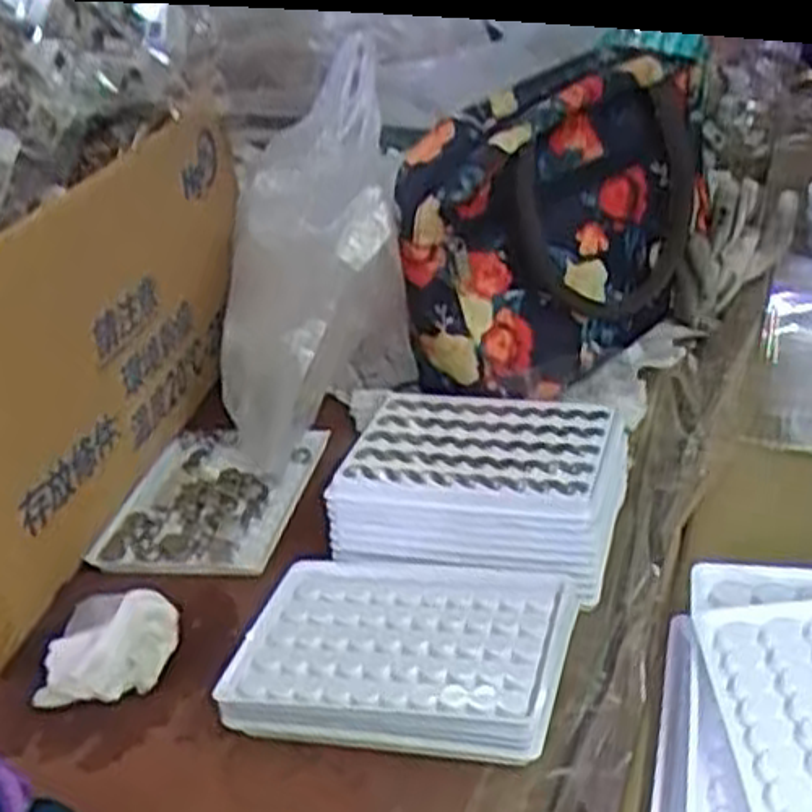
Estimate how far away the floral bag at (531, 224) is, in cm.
65.8
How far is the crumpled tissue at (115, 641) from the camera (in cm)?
48.5
